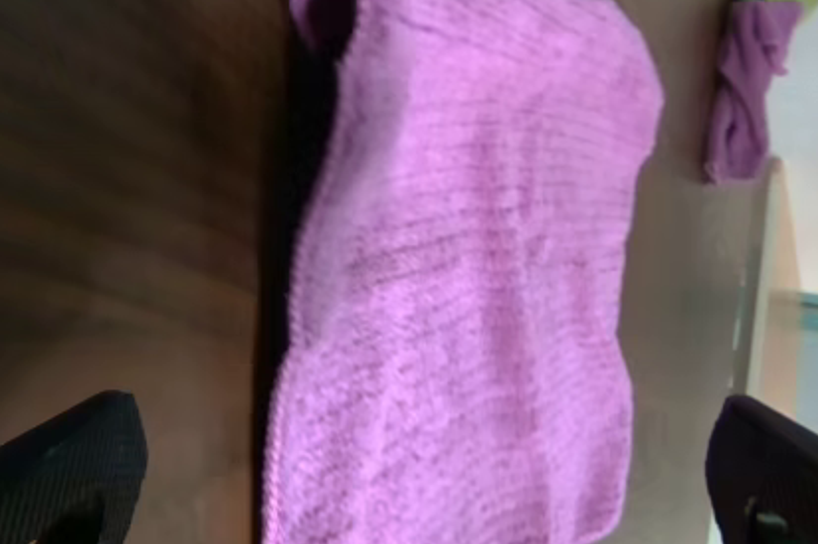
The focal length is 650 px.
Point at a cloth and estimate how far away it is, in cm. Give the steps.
Position in the image: (757, 32)
Endpoints: (725, 181), (768, 2)
Size in pixels = sqrt((768 - 725)^2 + (181 - 2)^2) = 184 px
True size ≈ 17.2 cm
Depth = focal length * true size / size in pixels = 650 * 17.2 / 184 = 60.8 cm
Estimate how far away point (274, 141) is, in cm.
15.2
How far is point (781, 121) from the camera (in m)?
1.118
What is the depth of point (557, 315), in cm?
30.2
